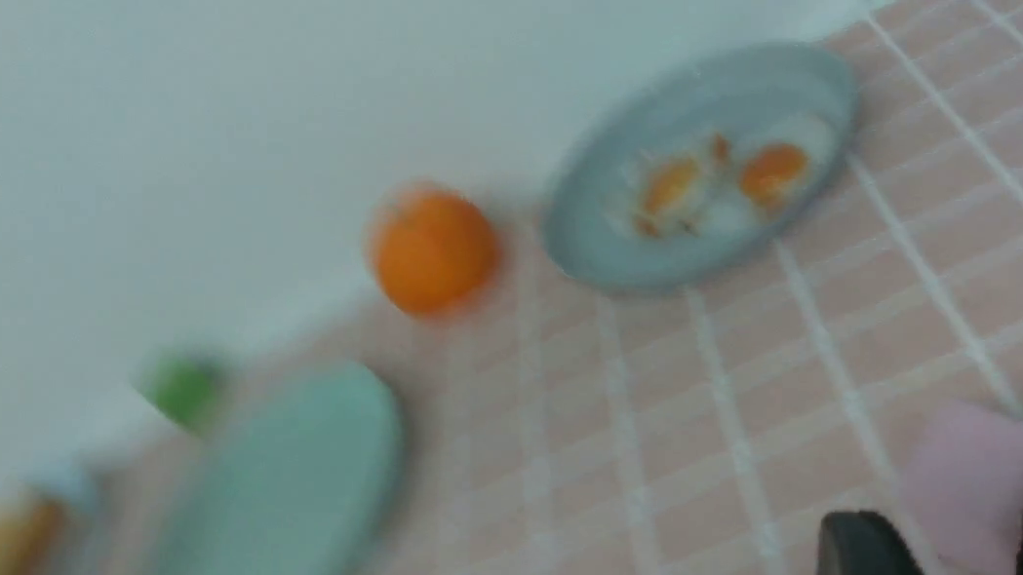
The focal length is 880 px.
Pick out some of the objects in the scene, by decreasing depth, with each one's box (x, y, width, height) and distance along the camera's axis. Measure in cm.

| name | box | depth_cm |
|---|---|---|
| green object | [143, 356, 83, 76] | 63.1 |
| gray plate | [542, 43, 316, 248] | 51.2 |
| orange fruit | [366, 186, 134, 131] | 51.0 |
| fried egg | [610, 133, 121, 105] | 46.8 |
| fried egg | [738, 112, 101, 107] | 44.4 |

